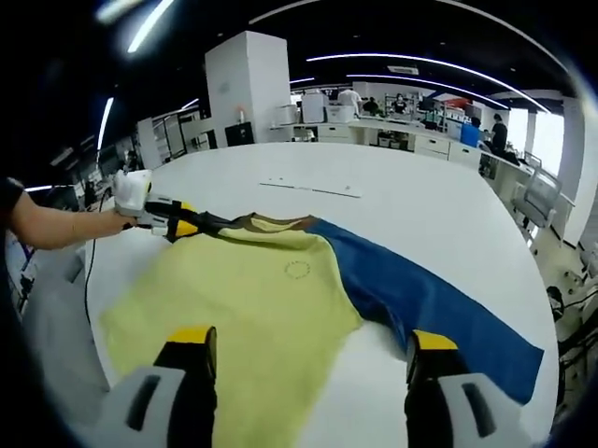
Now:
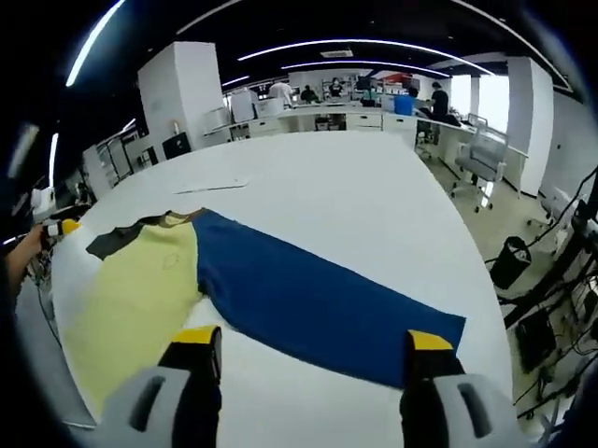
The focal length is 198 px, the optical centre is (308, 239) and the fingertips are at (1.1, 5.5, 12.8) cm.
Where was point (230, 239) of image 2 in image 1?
[369, 257]
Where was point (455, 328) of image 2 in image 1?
[535, 359]
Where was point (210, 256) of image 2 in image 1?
[356, 274]
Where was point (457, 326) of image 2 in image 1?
[537, 357]
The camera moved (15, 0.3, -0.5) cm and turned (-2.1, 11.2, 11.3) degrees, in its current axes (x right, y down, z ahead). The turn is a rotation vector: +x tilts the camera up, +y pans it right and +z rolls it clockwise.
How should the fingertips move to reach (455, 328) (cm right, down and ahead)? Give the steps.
Same point in image 1: (535, 359)
Lens distortion: too large to triangulate
Depth: about 13.9 cm
Right of the camera: about 14.4 cm
Down from the camera: about 8.7 cm
From the fingertips = (right, down, depth) - fingertips = (14.4, 8.7, 13.9) - (1.1, 5.5, 12.8) = (13.3, 3.2, 1.1) cm
Between the fingers? no
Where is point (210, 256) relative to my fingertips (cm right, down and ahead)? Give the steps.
Same point in image 1: (356, 274)
Lens distortion: too large to triangulate
Depth: about 24.6 cm
Right of the camera: about -13.3 cm
Down from the camera: about 2.3 cm
From the fingertips = (right, down, depth) - fingertips = (-13.3, 2.3, 24.6) - (1.1, 5.5, 12.8) = (-14.4, -3.2, 11.8) cm
Between the fingers? no
